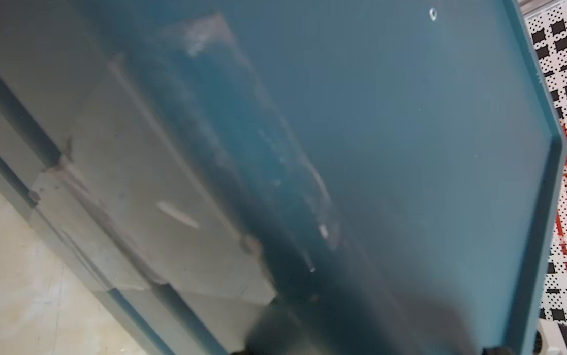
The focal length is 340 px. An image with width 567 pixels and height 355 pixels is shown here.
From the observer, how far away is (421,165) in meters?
0.094

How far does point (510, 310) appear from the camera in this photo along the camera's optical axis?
0.369ft

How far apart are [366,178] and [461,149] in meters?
0.057

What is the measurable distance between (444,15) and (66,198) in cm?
13.9

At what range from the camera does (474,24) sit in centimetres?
13.8

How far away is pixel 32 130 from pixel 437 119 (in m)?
0.107

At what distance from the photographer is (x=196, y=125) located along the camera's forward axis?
57 mm

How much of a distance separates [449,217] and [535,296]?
2.13 inches

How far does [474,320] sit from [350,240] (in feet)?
0.221

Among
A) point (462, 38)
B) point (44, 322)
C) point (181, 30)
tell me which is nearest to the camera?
point (181, 30)

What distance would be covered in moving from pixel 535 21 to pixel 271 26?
0.723m

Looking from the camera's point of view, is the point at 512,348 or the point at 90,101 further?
the point at 512,348

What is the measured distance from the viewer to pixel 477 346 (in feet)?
0.323

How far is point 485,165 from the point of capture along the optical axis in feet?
0.400

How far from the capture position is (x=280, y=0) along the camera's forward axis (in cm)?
7.0

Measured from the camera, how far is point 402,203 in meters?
0.085

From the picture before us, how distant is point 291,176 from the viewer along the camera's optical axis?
0.197ft

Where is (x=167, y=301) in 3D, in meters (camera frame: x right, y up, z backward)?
(-0.034, -0.036, -0.117)

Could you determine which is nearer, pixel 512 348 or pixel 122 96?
pixel 122 96

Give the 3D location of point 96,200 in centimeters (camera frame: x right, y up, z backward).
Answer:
(-4.2, -0.5, -9.2)

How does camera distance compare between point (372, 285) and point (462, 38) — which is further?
point (462, 38)

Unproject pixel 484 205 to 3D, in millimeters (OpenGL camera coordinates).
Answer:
(76, -10, -115)

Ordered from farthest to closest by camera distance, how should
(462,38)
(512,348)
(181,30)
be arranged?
1. (462,38)
2. (512,348)
3. (181,30)
